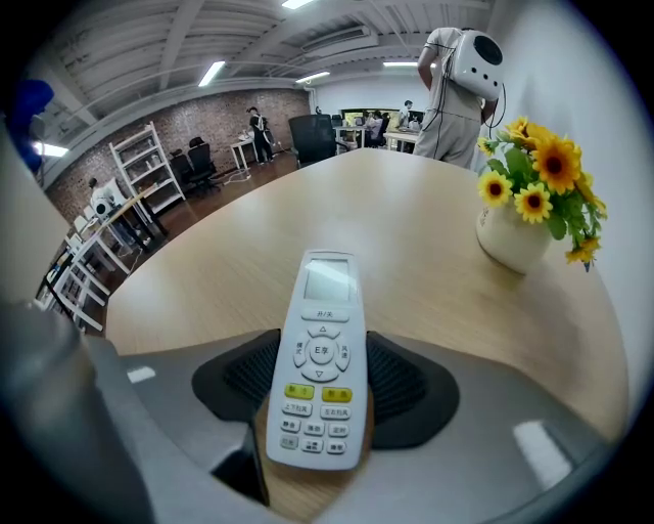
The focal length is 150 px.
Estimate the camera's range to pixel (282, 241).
0.188 m
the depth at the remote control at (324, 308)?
0.102 m
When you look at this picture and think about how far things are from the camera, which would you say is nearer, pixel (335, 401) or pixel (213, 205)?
pixel (335, 401)
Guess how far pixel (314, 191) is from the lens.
0.289 m
